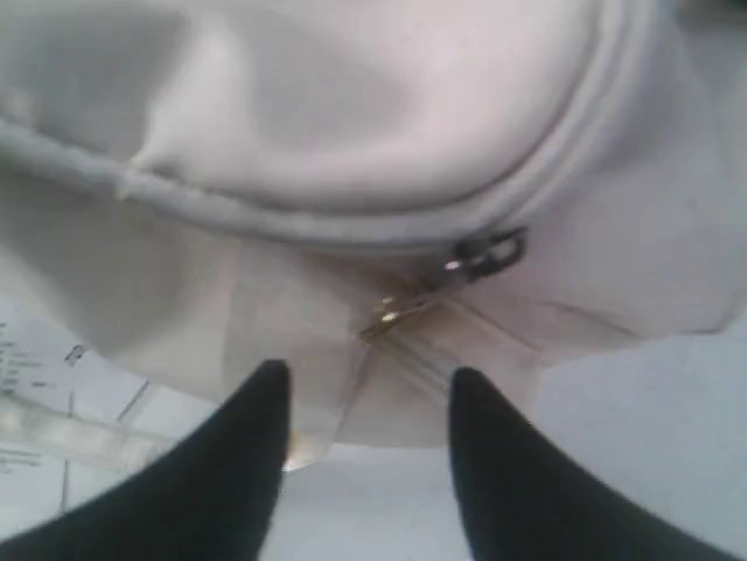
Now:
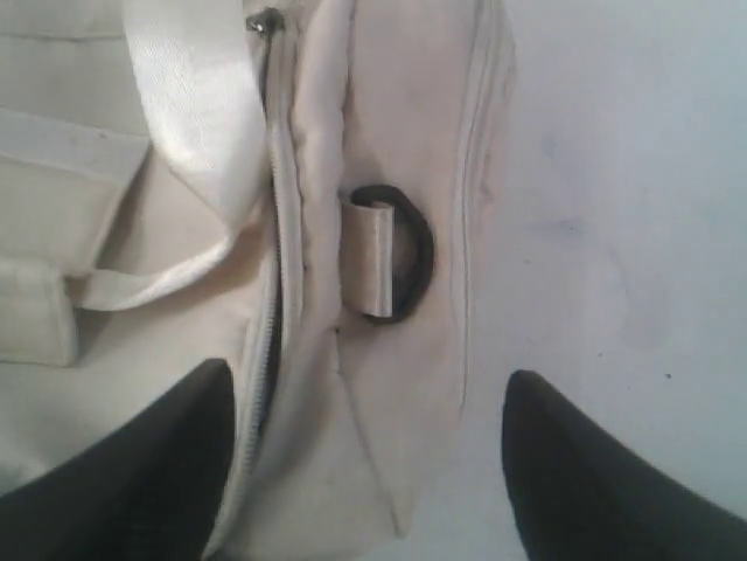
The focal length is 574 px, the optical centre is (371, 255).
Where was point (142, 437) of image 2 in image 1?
on the gripper
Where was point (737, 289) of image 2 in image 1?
out of view
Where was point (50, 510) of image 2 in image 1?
on the gripper
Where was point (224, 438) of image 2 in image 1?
on the gripper
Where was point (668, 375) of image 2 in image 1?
out of view
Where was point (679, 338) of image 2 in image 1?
out of view
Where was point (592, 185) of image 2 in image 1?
out of view
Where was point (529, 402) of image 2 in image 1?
on the gripper
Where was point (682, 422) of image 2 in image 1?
out of view
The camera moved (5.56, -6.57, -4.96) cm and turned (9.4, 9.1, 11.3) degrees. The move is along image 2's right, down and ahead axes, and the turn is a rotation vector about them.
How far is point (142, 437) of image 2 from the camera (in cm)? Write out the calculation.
Match in image 1: it moves with the camera, so can't triangulate
Depth by eye ≈ 8.5 cm
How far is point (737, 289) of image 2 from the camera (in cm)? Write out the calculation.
Match in image 1: out of view, so can't triangulate
Depth by eye ≈ 34.4 cm
